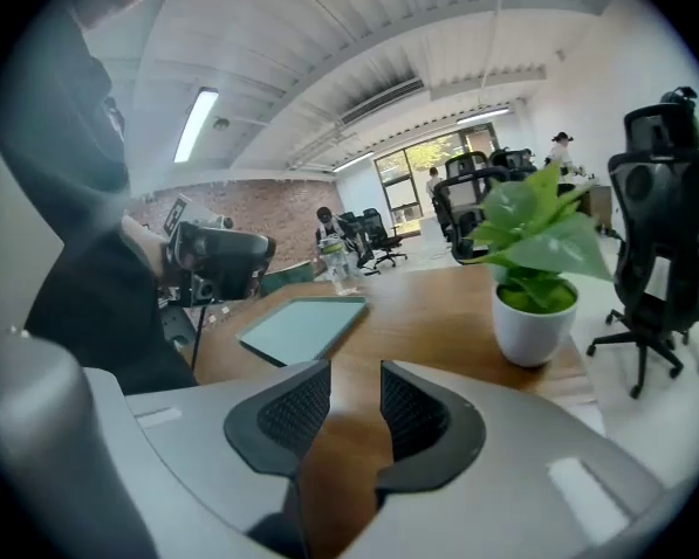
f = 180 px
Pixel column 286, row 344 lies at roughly 0.36m from the camera.
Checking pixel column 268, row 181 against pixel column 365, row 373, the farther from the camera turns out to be pixel column 268, row 181.
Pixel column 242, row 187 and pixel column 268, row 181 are 0.67m apart.
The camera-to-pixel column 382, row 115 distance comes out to 2.22m.
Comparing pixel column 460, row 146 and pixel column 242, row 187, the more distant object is pixel column 460, row 146.
